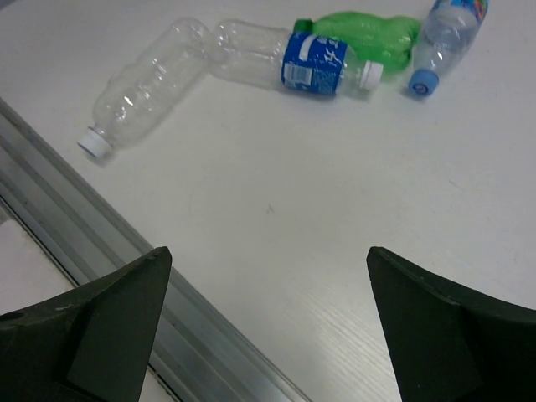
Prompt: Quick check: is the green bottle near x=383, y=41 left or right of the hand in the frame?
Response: right

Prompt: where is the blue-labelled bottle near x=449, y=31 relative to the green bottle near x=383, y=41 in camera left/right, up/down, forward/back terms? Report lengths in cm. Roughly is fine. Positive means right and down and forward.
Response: (8, -1, -1)

